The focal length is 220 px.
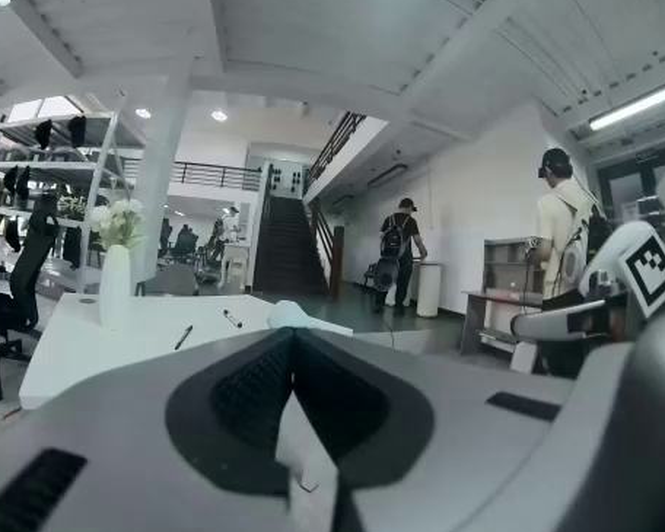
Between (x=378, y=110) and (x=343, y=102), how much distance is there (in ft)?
1.330

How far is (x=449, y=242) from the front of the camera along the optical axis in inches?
124.44

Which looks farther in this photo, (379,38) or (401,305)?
(401,305)

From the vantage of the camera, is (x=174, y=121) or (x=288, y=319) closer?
(x=288, y=319)

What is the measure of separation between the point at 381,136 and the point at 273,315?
2.766 metres

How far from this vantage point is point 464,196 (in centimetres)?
285.4

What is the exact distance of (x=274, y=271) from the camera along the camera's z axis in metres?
4.110

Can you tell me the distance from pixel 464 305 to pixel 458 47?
2.922m

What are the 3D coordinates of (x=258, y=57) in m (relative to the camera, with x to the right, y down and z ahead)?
(-0.634, -1.987, 1.442)

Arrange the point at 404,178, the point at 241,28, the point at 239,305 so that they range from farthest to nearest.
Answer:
the point at 404,178
the point at 241,28
the point at 239,305

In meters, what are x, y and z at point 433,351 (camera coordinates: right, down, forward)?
(1.141, 0.978, 2.432)

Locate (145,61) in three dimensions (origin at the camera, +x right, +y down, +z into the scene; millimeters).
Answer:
(-1846, -2030, 1109)

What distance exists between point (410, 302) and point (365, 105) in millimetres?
3086

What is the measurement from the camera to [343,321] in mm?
2532

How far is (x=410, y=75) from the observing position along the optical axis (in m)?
1.713

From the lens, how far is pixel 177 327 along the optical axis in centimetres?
49.8

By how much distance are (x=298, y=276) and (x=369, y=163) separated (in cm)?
255.4

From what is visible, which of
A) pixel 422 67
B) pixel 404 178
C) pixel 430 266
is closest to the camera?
pixel 422 67

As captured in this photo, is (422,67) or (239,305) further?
(422,67)

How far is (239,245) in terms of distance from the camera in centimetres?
333.5

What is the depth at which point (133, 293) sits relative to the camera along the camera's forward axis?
129.5 centimetres

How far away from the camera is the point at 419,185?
3.721 meters

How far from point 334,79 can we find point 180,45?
1623mm
